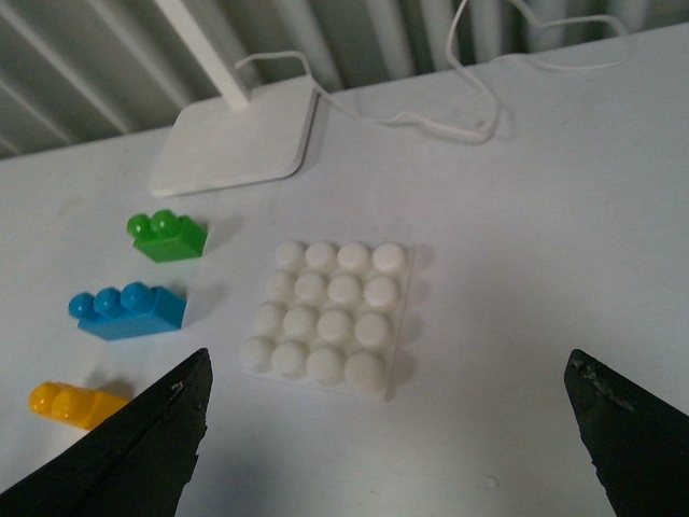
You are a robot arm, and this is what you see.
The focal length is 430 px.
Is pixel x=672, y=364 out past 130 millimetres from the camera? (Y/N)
Y

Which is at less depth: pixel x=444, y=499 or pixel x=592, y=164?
That would be pixel x=444, y=499.

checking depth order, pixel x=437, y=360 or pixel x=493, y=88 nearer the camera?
Pixel x=437, y=360 is closer.

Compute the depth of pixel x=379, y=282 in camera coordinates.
Around 339 millimetres.

